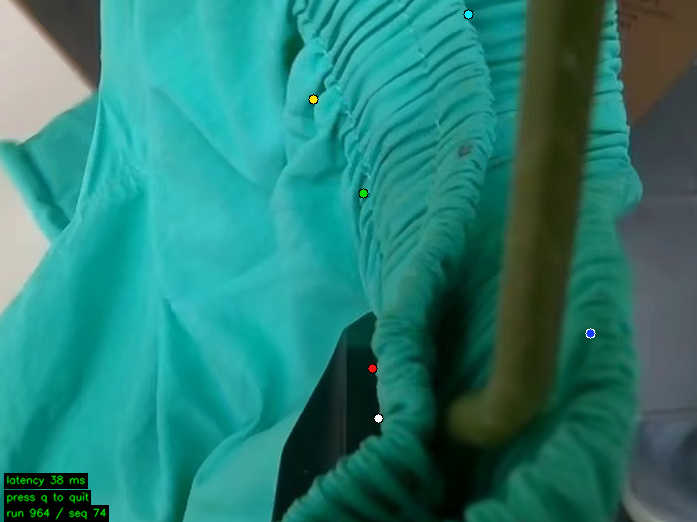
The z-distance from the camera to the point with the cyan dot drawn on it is 0.08 m.
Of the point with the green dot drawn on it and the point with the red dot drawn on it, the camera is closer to the point with the red dot drawn on it.
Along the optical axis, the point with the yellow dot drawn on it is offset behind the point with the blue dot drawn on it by 0.03 m.
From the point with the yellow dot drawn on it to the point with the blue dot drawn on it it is 0.06 m.
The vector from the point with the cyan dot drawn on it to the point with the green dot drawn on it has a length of 0.03 m.
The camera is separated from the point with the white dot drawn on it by 0.07 m.
